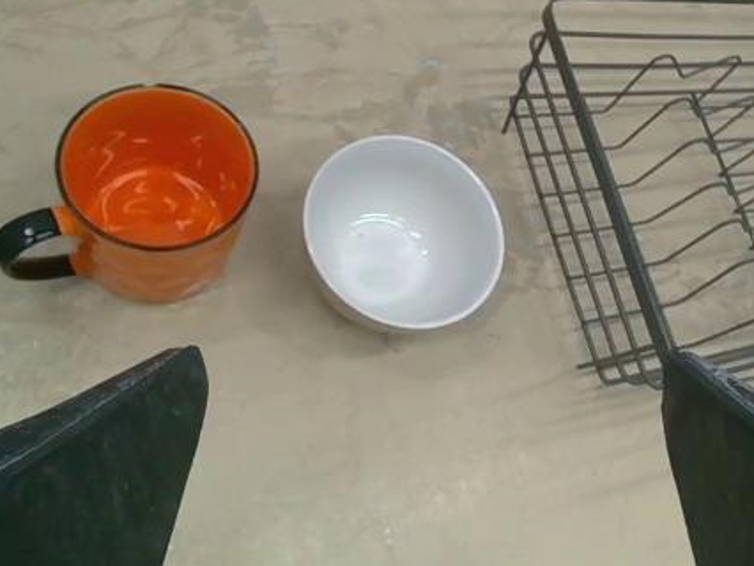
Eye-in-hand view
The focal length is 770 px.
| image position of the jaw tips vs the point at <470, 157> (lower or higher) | lower |
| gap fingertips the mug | 12.4 inches |
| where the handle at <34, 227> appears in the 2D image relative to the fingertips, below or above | above |
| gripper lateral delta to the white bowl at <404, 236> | 1.3 inches to the left |
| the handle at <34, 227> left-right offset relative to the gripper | 7.1 inches to the left |
